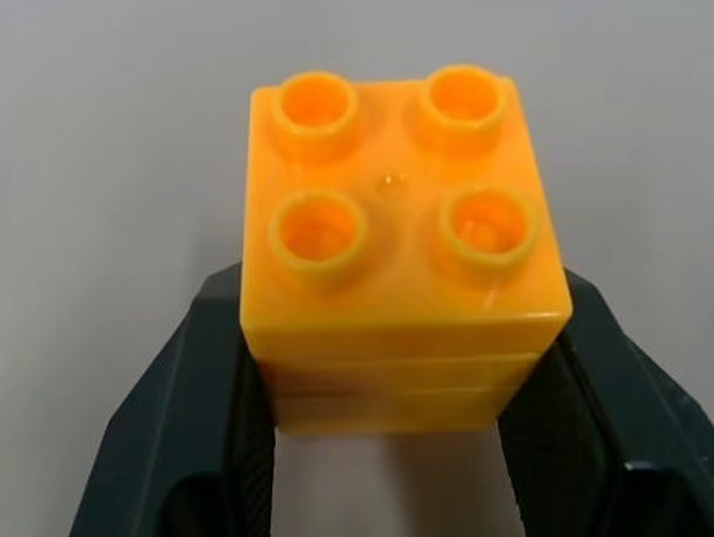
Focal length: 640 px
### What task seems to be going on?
Grasping a toy block

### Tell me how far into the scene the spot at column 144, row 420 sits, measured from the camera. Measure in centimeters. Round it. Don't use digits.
six centimetres

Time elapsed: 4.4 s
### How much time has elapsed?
The time elapsed is 4.4 s.

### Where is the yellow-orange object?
Between the dark jaws

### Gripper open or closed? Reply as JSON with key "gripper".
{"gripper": "closed"}

